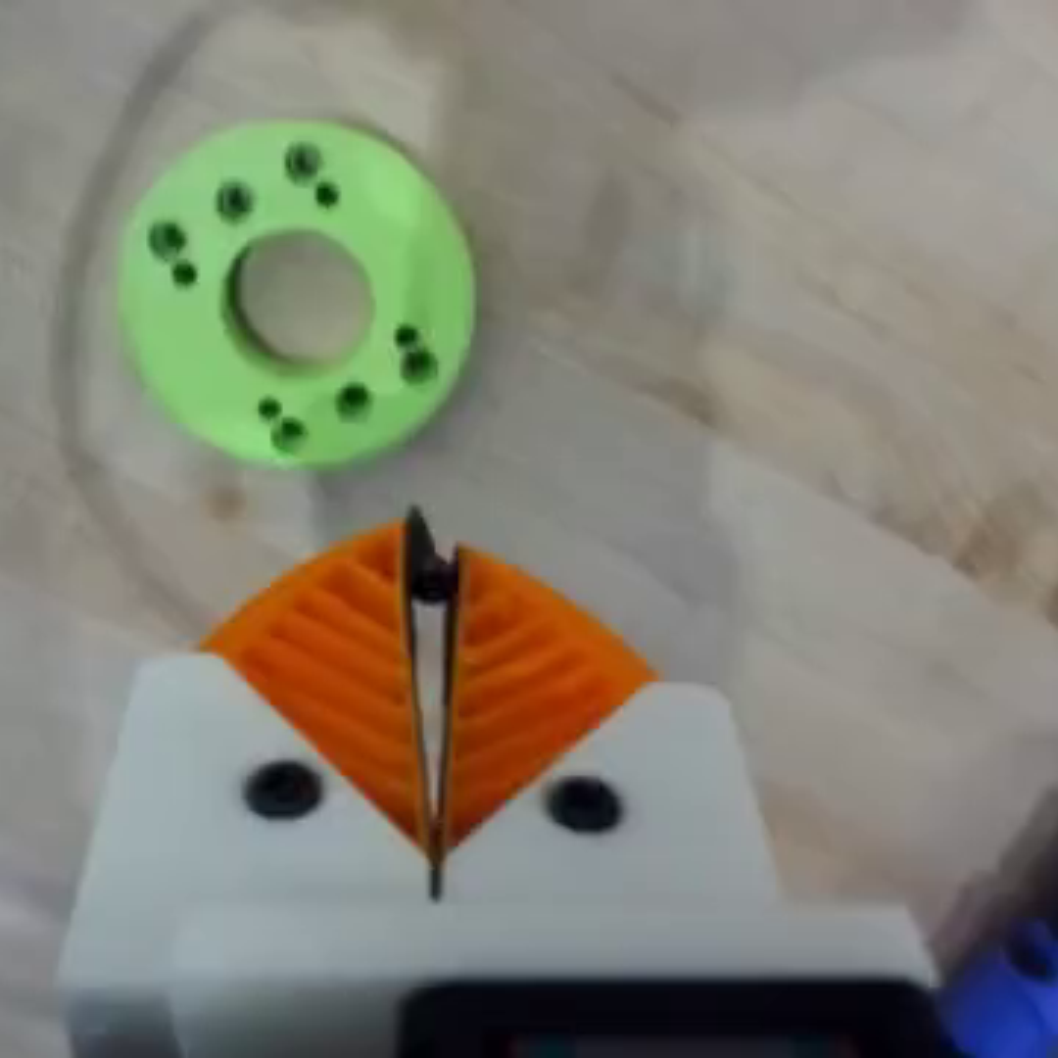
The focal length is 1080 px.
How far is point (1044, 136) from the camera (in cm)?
27.5
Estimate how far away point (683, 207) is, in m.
0.280
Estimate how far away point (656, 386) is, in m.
0.297
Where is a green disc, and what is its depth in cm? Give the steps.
Pixel: (286, 177)
Edges: (121, 295), (474, 295)
Apparent size = 474 - 121 = 353 px
Physical size ≈ 8.7 cm
Depth = focal length · physical size / apparent size = 1080 · 8.7 / 353 = 26.6 cm
